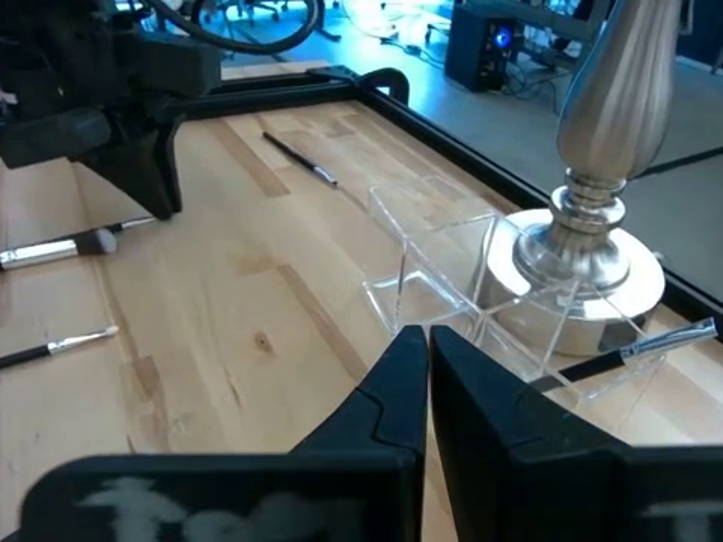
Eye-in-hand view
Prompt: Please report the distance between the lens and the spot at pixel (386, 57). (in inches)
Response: I'd say 143 inches.

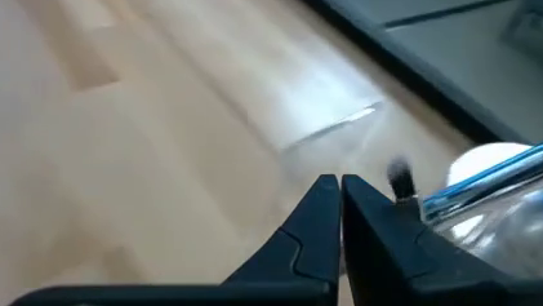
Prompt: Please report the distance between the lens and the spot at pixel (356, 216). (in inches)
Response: I'd say 3 inches.

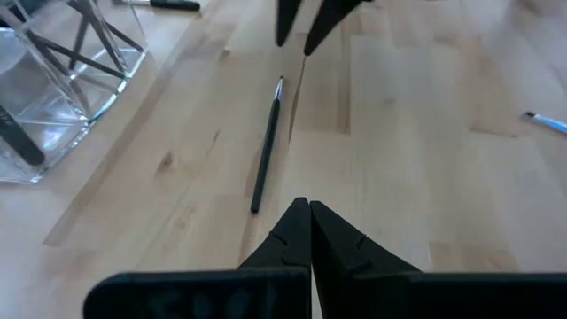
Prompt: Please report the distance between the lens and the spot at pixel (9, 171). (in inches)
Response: I'd say 8 inches.

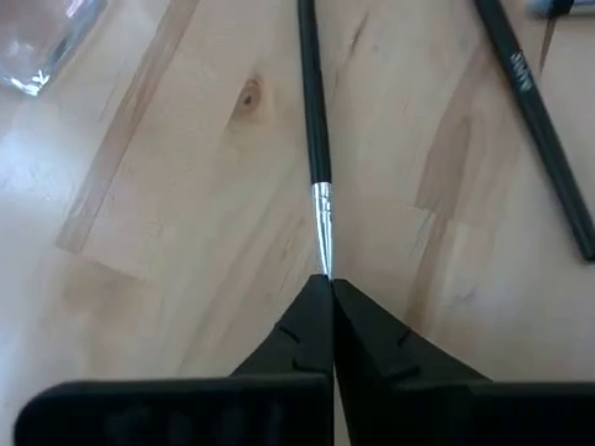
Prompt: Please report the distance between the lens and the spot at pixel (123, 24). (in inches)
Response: I'd say 4 inches.

